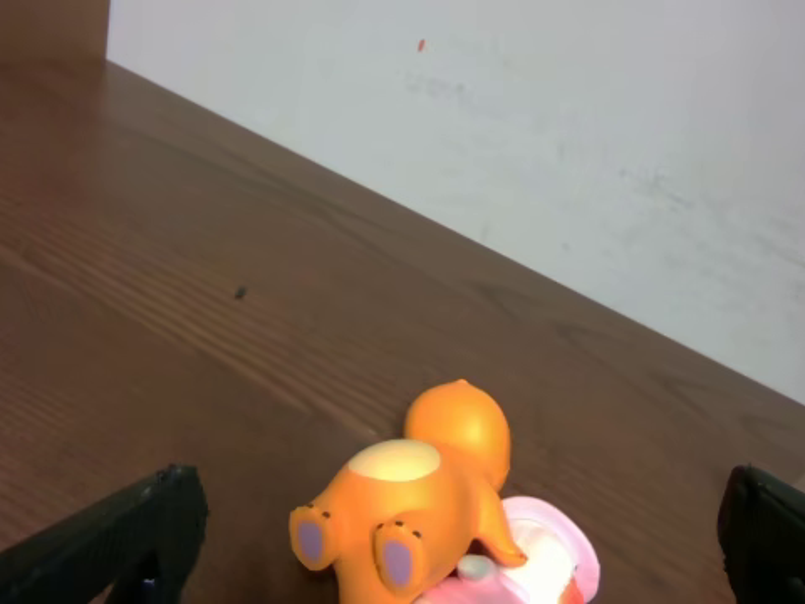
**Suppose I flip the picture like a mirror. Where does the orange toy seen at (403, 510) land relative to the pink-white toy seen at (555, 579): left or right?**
Right

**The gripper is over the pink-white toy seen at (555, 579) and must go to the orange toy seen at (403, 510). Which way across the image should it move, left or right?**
Left

